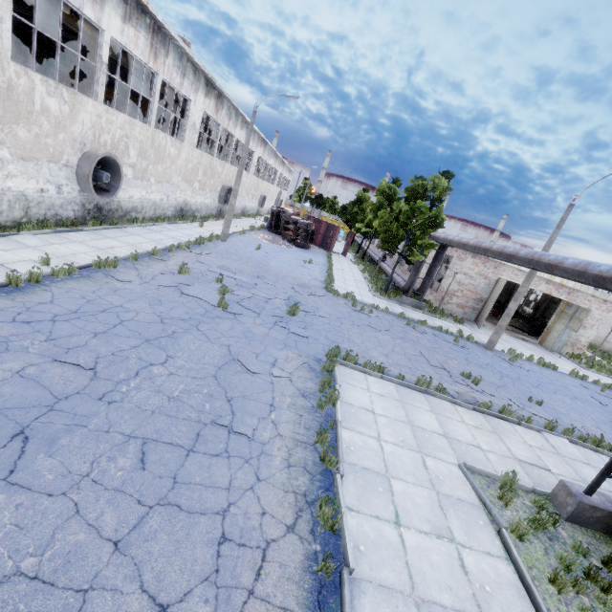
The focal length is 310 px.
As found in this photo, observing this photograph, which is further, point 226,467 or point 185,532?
point 226,467

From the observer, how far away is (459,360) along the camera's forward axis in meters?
14.4

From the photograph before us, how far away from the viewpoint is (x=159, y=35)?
1534 centimetres

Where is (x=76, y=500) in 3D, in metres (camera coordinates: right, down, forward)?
(-2.91, 2.48, 3.89)

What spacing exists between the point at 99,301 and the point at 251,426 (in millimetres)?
5944

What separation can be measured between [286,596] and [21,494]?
3.46m

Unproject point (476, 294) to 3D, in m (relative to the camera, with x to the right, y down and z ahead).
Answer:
(13.27, -0.93, 23.78)

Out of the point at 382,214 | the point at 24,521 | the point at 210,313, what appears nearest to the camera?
the point at 24,521

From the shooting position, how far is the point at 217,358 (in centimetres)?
792

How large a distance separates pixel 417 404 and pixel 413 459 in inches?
103

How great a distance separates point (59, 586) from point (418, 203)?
73.1 feet

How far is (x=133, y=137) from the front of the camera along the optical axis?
15969 mm

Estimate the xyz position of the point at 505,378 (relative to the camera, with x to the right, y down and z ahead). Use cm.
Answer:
(920, 333, 1412)

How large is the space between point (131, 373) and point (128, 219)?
14.5m

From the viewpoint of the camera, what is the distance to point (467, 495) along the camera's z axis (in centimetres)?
625

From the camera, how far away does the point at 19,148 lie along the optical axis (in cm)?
1067

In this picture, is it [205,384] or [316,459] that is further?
[205,384]

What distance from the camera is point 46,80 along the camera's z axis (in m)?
10.8

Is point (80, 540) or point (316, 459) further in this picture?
point (316, 459)

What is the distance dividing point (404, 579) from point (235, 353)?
5.88 metres

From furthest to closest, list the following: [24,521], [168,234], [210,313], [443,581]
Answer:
[168,234], [210,313], [443,581], [24,521]

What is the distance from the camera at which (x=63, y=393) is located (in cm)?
534

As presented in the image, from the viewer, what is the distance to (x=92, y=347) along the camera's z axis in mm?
6699
